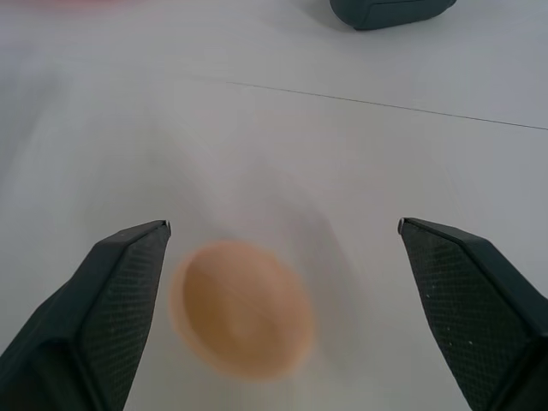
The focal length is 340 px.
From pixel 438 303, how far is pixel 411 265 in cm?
1.7

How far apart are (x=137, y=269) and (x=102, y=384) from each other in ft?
0.079

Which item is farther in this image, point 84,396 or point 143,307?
point 143,307

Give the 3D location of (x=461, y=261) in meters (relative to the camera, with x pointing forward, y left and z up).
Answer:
(0.071, -0.041, -0.012)

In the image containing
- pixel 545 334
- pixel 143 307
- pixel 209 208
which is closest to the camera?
pixel 545 334

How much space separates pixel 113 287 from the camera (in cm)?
6.5

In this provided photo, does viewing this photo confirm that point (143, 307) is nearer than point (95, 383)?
No

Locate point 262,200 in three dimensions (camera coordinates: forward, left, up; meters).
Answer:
(0.157, 0.003, 0.002)

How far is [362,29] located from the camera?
0.248 m

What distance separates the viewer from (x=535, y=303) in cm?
5.8

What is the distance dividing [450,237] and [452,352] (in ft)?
0.084

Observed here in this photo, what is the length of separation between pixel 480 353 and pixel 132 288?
7.3 centimetres

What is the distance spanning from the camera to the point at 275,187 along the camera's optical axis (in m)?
0.162

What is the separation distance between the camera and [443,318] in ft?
0.258

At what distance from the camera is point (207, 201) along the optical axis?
0.155m

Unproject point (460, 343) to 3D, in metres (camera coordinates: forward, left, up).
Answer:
(0.072, -0.041, -0.030)

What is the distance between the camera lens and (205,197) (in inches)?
6.18

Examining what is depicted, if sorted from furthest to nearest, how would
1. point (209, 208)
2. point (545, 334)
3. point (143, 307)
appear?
point (209, 208)
point (143, 307)
point (545, 334)

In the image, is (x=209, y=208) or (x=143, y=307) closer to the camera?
(x=143, y=307)

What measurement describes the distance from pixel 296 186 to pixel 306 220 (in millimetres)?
20

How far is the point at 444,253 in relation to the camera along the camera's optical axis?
78mm

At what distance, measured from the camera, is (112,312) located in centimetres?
6.4
